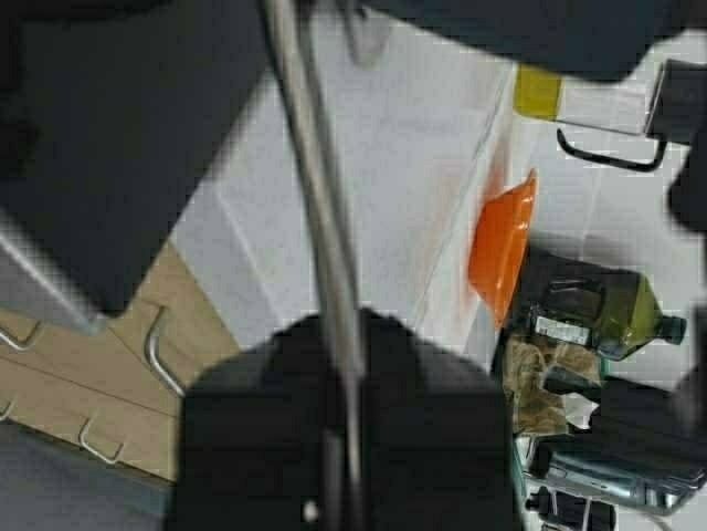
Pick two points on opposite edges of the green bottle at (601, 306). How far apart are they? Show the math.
Real size ≈ 12.8 cm
Endpoints: (589, 349), (612, 269)
Size in the image = √((612 − 589)² + (349 − 269)²) = 83 px
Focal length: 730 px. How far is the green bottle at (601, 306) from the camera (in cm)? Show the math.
Distance from the camera = focal length × real size / size in the image = 730 × 12.8 / 83 = 112.6 cm
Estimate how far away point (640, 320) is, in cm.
108.6
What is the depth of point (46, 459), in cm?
133.0
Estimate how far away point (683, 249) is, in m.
1.089
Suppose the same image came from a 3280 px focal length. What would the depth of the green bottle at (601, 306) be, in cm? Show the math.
Distance from the camera = focal length × real size / size in the image = 3280 × 12.8 / 83 = 505.8 cm
